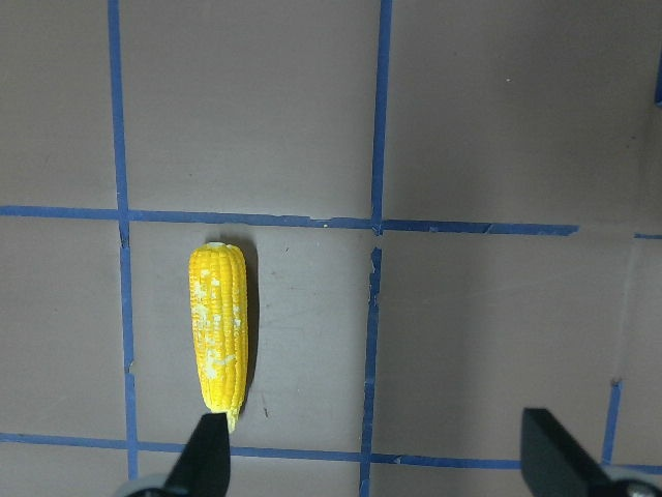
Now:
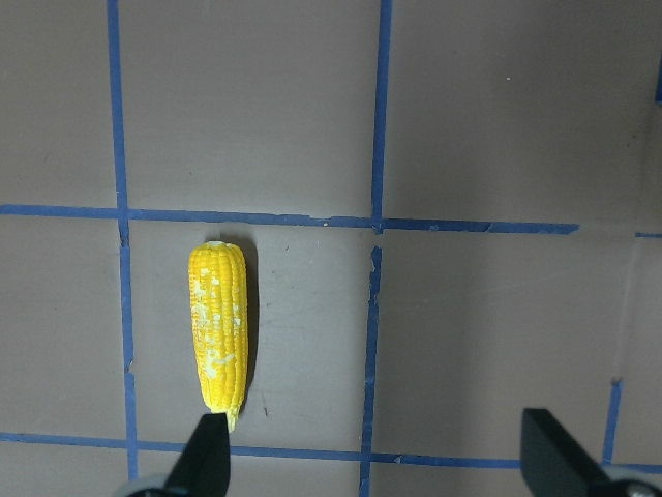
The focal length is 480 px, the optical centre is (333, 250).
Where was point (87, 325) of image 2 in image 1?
[80, 317]
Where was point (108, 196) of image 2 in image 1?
[108, 197]
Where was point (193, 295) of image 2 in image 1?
moved
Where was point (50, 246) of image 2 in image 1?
[50, 244]
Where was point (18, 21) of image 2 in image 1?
[32, 45]
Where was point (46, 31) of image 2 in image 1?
[56, 54]
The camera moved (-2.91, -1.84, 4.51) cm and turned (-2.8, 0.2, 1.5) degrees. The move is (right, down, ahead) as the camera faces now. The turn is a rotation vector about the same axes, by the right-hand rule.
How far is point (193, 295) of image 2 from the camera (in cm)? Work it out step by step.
In image 1: it moved, so can't triangulate
Estimated depth ≈ 38.0 cm
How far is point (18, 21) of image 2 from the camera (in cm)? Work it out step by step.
In image 1: (32, 45)
Lens distortion: small
Corrected for the turn = (32, 45) rotated by (2.8, -0.2, -1.5) degrees = (17, 24)
Parallax in y = 24 - 21 = 3 px, too small to triangulate
Estimated depth ≈ 37.2 cm
